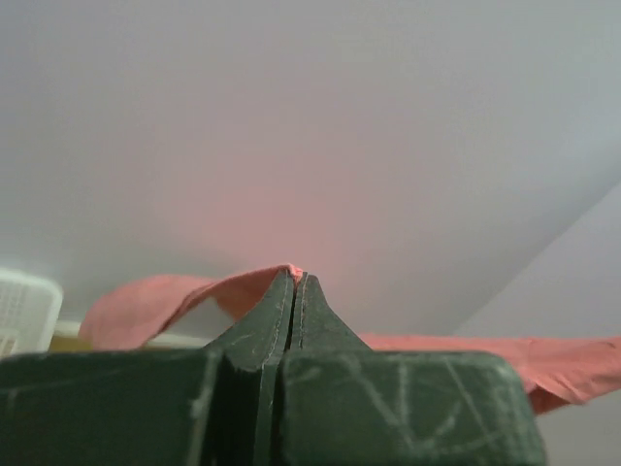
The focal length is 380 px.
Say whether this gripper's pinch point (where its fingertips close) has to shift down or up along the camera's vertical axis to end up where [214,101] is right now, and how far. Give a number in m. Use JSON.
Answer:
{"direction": "up", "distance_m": 0.190}

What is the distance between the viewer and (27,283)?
59.0 centimetres

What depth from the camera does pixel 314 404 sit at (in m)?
0.032

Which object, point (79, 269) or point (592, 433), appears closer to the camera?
point (79, 269)

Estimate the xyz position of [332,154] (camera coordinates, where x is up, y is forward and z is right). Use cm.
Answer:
(12.6, 57.2, 2.9)

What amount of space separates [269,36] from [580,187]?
2.238 ft

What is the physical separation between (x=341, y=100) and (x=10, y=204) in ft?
1.549

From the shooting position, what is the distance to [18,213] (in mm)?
523

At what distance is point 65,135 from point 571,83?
28.60 inches

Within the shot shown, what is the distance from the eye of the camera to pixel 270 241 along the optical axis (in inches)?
26.13

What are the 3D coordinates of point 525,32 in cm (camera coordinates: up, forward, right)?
(27.7, 50.5, 28.6)

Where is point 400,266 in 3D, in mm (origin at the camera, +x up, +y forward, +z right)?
(-58, 792, 182)

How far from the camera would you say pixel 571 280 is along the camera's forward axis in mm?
830

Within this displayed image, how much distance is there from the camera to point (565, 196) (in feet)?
2.502

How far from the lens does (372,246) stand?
2.399 ft

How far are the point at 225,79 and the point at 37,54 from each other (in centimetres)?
19.9

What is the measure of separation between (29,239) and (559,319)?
1019 millimetres

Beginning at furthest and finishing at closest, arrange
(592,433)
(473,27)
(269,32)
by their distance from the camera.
(592,433) > (473,27) > (269,32)

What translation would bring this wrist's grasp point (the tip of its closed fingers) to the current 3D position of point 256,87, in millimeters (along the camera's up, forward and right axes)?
(206, 328, -65)

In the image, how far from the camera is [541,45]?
523 millimetres

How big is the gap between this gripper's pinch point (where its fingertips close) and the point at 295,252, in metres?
0.548

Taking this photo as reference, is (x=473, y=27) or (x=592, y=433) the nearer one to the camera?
(x=473, y=27)

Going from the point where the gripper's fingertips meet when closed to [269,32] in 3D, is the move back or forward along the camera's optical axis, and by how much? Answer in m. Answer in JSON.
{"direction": "forward", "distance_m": 0.285}

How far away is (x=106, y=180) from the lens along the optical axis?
51.9 cm

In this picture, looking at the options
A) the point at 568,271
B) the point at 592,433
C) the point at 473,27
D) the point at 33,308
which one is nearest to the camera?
the point at 473,27

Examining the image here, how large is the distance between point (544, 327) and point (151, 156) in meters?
0.876

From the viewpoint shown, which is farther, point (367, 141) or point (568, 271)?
point (568, 271)
